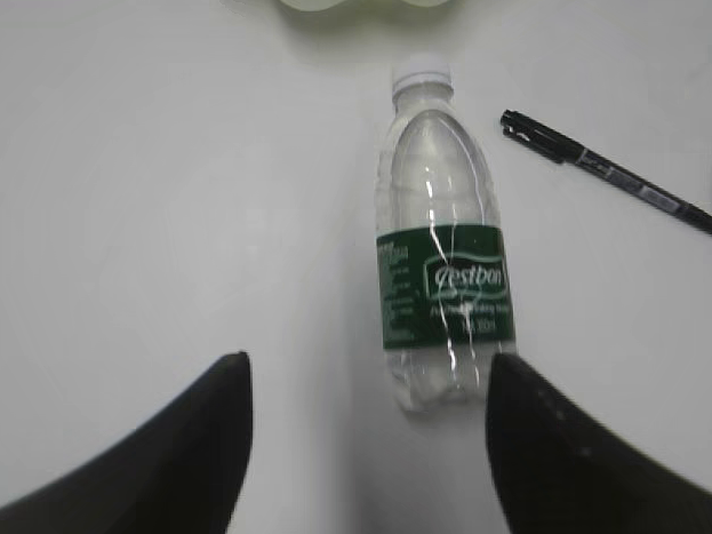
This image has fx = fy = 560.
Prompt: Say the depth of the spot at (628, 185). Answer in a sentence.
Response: The camera is separated from the spot at (628, 185) by 31.3 centimetres.

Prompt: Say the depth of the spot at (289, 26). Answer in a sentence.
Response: The camera is separated from the spot at (289, 26) by 33.1 centimetres.

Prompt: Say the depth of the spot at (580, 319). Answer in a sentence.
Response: The camera is separated from the spot at (580, 319) by 30.4 centimetres.

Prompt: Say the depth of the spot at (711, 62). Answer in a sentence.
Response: The camera is separated from the spot at (711, 62) by 33.3 centimetres.

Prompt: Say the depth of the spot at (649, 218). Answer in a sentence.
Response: The camera is separated from the spot at (649, 218) by 31.5 centimetres.

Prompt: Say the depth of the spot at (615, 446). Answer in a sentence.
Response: The camera is separated from the spot at (615, 446) by 8.4 centimetres.

